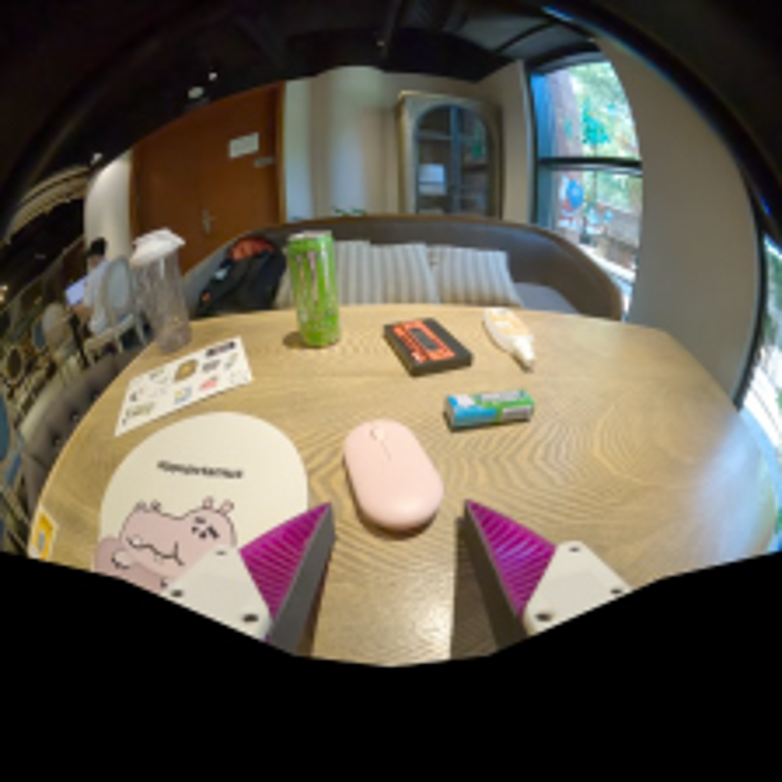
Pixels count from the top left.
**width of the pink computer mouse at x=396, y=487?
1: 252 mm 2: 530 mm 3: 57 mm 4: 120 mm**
3: 57 mm

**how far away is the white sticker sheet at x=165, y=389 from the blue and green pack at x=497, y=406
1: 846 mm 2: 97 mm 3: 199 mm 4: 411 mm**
4: 411 mm

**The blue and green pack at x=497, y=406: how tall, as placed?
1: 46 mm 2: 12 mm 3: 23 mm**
3: 23 mm

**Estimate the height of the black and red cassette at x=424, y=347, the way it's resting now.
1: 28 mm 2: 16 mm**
2: 16 mm

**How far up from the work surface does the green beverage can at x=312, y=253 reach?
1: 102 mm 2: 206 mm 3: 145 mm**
3: 145 mm

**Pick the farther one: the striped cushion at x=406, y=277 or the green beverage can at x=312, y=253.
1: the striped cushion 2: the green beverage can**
1: the striped cushion

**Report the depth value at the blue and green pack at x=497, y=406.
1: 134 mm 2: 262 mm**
2: 262 mm

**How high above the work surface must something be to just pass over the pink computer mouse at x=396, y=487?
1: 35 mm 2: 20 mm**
2: 20 mm

